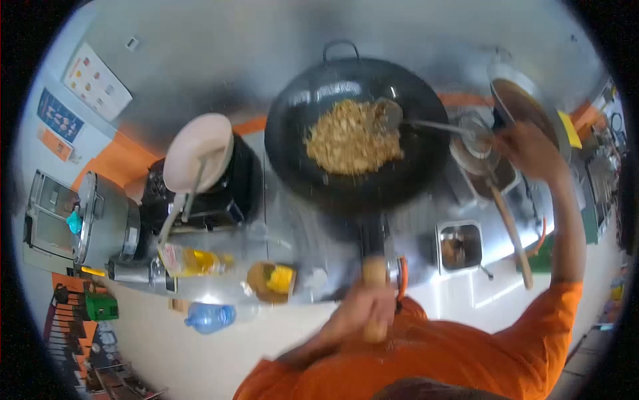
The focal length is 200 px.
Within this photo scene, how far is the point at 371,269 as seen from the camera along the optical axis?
11.65 inches

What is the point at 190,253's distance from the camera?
534mm

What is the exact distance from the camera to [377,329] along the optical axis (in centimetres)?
25.2

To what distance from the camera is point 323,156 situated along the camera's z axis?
18.71 inches

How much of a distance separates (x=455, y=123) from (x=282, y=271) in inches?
29.63

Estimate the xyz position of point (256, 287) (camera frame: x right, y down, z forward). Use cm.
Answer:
(-19.9, 25.3, 54.5)

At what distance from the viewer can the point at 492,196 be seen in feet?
1.53

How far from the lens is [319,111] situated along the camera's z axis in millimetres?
488

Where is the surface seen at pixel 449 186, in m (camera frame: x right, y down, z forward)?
(0.434, -0.053, 0.609)

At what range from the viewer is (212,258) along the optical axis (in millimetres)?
614

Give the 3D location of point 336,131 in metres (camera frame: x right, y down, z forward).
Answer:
(0.031, -0.175, 0.488)

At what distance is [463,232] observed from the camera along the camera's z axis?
58.1 centimetres

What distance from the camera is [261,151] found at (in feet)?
2.44

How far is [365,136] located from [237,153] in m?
0.48
